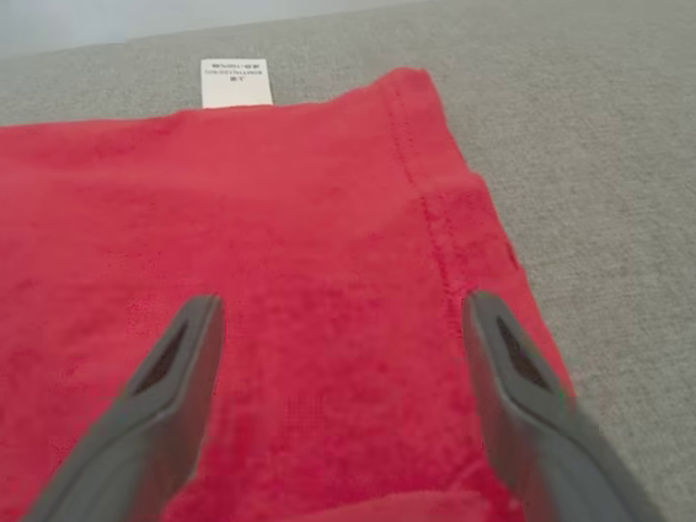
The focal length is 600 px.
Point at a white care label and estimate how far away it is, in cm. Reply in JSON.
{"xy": [234, 79], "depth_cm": 24.3}
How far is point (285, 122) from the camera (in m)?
0.218
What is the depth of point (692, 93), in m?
0.231
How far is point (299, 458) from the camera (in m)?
0.124
